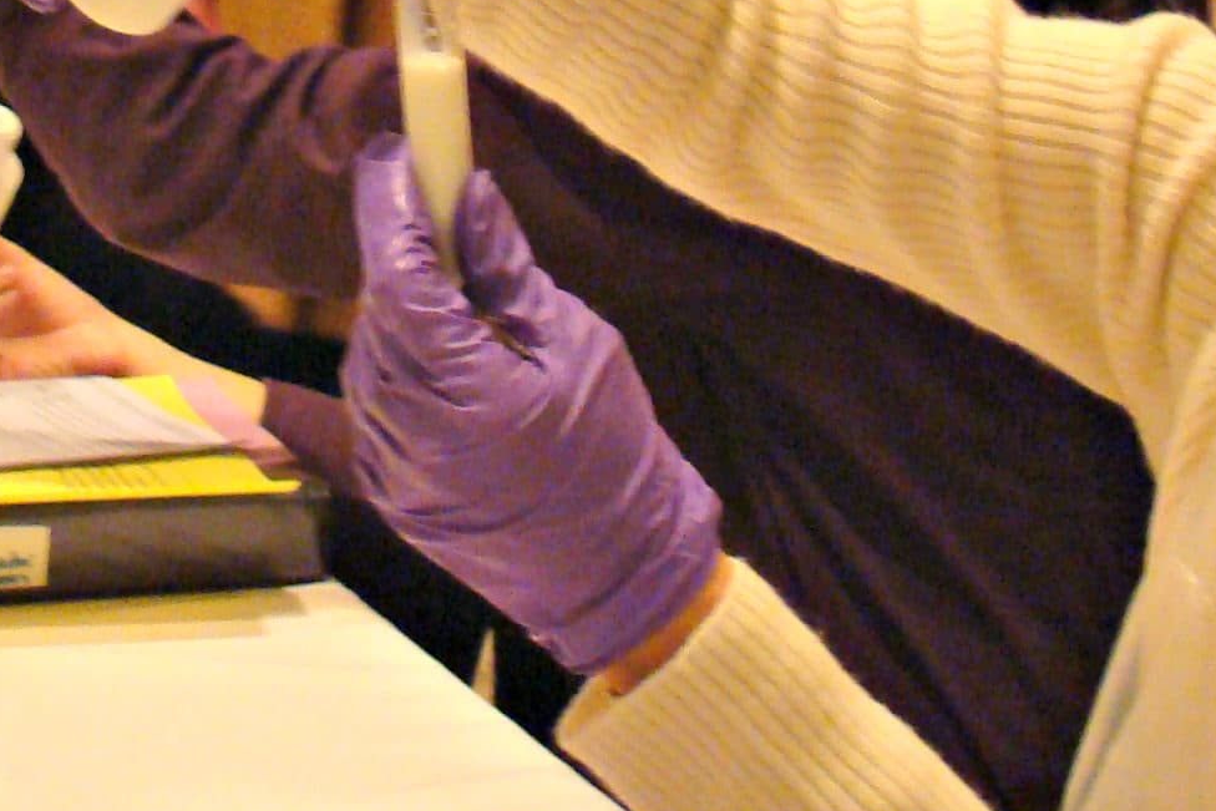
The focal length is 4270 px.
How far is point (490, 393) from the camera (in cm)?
123.5
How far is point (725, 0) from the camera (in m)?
1.569
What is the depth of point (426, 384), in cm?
124.5
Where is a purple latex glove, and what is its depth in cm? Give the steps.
Location: (515, 427)
Endpoints: (356, 160), (641, 637)
Size in the image = sqrt((641 - 356)^2 + (637 - 160)^2) = 556 px
Actual size: about 16.3 cm
Depth = focal length * actual size / size in the image = 4270 * 16.3 / 556 = 125.2 cm
